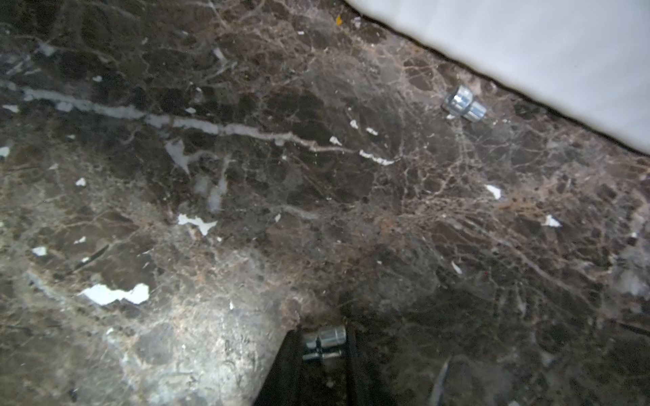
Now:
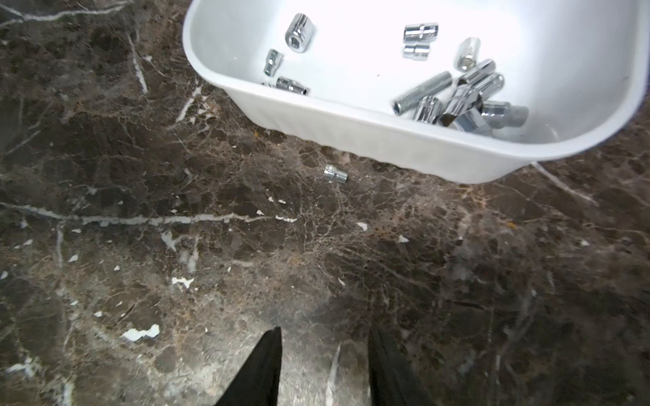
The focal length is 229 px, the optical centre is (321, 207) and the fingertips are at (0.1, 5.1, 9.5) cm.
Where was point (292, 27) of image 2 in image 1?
out of view
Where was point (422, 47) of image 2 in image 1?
out of view
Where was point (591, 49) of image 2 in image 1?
out of view
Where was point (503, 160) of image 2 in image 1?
out of view
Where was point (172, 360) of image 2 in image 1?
[167, 345]
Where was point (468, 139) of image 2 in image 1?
out of view
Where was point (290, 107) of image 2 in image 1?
out of view
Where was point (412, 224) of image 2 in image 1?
[566, 202]
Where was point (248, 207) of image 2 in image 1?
[317, 130]
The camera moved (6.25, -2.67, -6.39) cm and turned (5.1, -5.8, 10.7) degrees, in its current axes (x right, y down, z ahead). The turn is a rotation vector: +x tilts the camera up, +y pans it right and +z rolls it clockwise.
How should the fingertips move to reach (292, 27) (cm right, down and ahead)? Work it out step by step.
Match in image 1: out of view, so can't triangulate
Depth ≈ 20.0 cm
Right of the camera ≈ -2.6 cm
Down from the camera ≈ -14.7 cm
From the fingertips = (right, down, depth) - fingertips = (-2.6, -14.7, 20.0) - (0.1, 5.1, 9.5) = (-2.7, -19.8, 10.5) cm
Between the fingers? no
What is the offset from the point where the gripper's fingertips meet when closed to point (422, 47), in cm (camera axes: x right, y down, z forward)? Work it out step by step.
Match in image 1: out of view, so can't triangulate
Depth ≈ 18.5 cm
Right of the camera ≈ 8.2 cm
Down from the camera ≈ -12.1 cm
From the fingertips = (right, down, depth) - fingertips = (8.2, -12.1, 18.5) - (0.1, 5.1, 9.5) = (8.1, -17.2, 9.0) cm
Between the fingers? no
